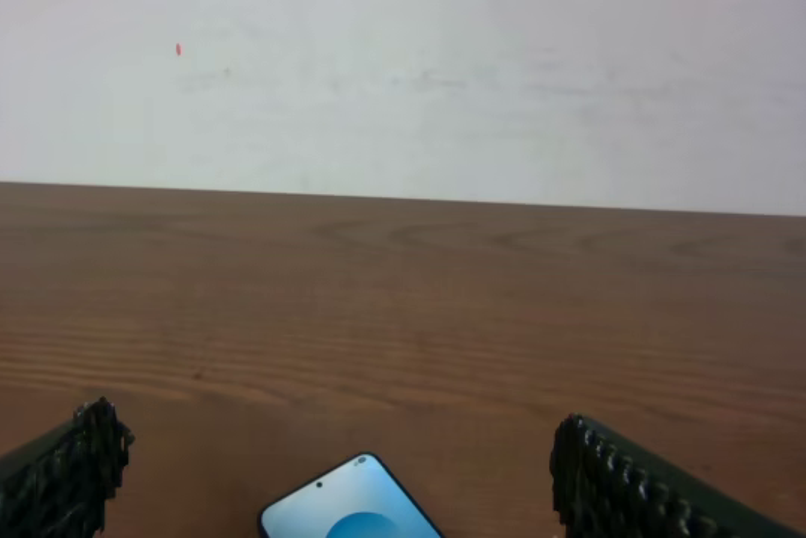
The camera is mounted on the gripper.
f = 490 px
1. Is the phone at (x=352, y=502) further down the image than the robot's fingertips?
yes
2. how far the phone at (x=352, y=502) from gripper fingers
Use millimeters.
180 mm
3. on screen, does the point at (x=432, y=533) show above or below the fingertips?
below
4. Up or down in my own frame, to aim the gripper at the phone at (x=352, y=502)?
down
